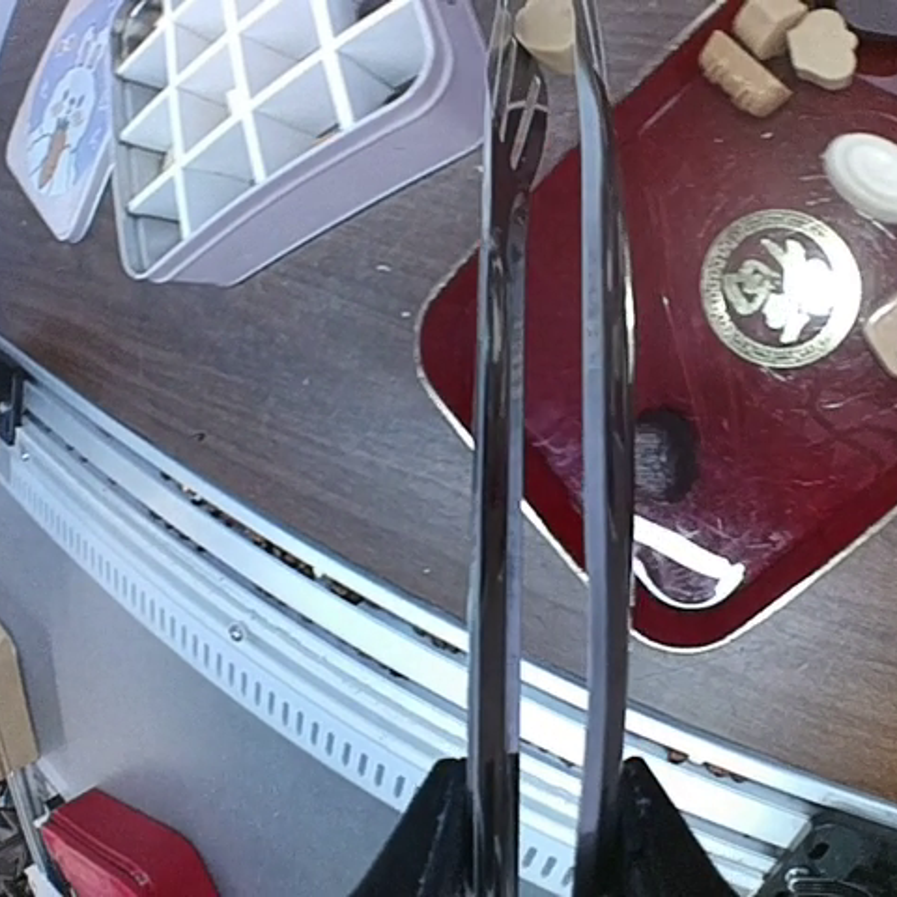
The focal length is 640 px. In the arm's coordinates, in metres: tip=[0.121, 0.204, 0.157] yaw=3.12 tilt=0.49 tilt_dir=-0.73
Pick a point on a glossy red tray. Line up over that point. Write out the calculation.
Glossy red tray: at (813, 449)
Going straight down, the gripper lands at: (688, 551)
Gap right in the picture ≈ 0.045 m
Gap up in the picture ≈ 0.039 m
Picture right, in the arm's axes = (cos(yaw), sin(yaw)) = (cos(3.12), sin(3.12)) = (-1.000, 0.022)
Picture up, in the arm's axes = (-sin(yaw), cos(yaw)) = (-0.022, -1.000)
Move = gap right · picture right + gap up · picture up = 0.045 · (-1.000, 0.022) + 0.039 · (-0.022, -1.000) = (-0.046, -0.038) m
New position = tip + move = (0.121, 0.204) + (-0.046, -0.038) = (0.075, 0.166) m
Distance to move = √((-0.046)² + (-0.038)²) = 0.060 m
Already lined up (within 0.02 m)? 0.060 ≥ 0.02, so no
